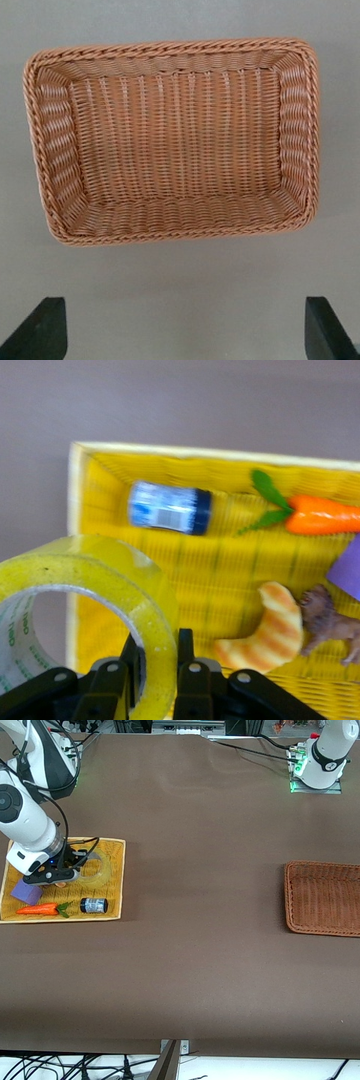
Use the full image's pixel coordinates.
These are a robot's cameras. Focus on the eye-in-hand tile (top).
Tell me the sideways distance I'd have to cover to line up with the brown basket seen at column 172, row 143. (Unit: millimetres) Laterally, the brown basket seen at column 172, row 143 lies away from the gripper tips by 43 mm to the left.
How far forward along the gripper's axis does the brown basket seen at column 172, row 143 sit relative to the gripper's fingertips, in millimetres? The remaining forward travel before the fingers are even with the brown basket seen at column 172, row 143 is 388 mm.
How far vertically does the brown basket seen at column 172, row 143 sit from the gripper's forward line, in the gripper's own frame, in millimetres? For the arm to point straight at the brown basket seen at column 172, row 143, its up/down shift in the gripper's own frame is 41 mm up.
